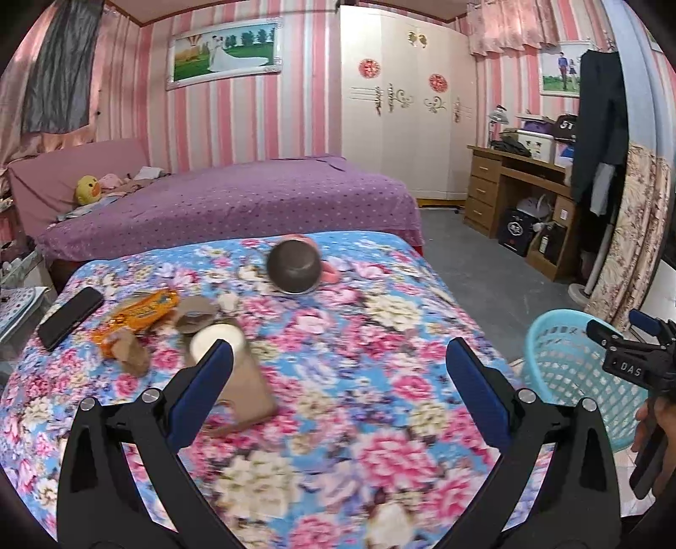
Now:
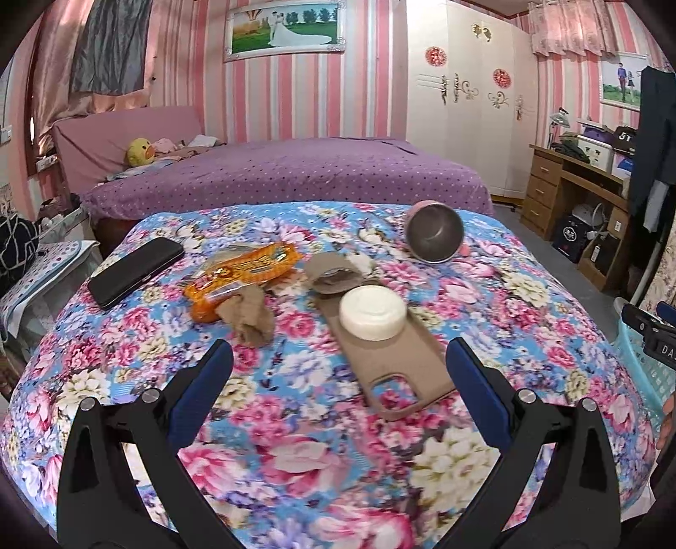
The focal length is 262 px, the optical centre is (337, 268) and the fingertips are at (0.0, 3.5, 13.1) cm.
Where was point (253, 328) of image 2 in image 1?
[128, 364]
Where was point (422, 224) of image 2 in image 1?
[278, 260]
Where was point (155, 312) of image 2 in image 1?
[81, 352]
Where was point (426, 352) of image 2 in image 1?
[254, 383]
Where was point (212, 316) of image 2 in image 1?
[113, 354]
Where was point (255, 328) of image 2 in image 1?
[130, 364]
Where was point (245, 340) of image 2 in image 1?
[130, 372]
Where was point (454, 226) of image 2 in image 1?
[308, 259]
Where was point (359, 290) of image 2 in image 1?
[207, 330]
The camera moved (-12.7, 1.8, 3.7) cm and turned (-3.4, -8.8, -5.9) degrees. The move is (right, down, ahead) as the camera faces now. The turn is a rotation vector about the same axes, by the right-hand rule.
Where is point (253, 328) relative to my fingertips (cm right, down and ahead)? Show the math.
In image 1: (128, 364)
Lens distortion: too large to triangulate
Depth by eye ≈ 19.2 cm
Right of the camera ≈ -6.5 cm
Down from the camera ≈ 4.6 cm
Offset = (right, down, depth) - fingertips = (-6.5, 4.6, 19.2) - (0.0, 3.5, 13.1) = (-6.5, 1.1, 6.1) cm
Between the fingers? no
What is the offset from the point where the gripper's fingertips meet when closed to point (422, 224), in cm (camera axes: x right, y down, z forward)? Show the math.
In image 1: (278, 260)
Lens distortion: small
With the camera's turn undone = (278, 260) rotated by (3.4, 8.8, 5.9) degrees = (321, 241)
Shift in x = 321 - 422 = -101 px
Pixels from centre = 321 - 337 = -16 px
Depth = (focal length * move right - pixels from centre * move ahead) / shift = (262 * (-12.7) - (-16) * 3.7) / (-101) = (-3327.4 - (-59.2)) / (-101) = -3268.2 / (-101) = 32.4 cm
Right of the camera ≈ 11.0 cm
Down from the camera ≈ -5.8 cm
Offset = (right, down, depth) - fingertips = (11.0, -5.8, 32.4) - (0.0, 3.5, 13.1) = (11.0, -9.3, 19.3) cm
Between the fingers? no
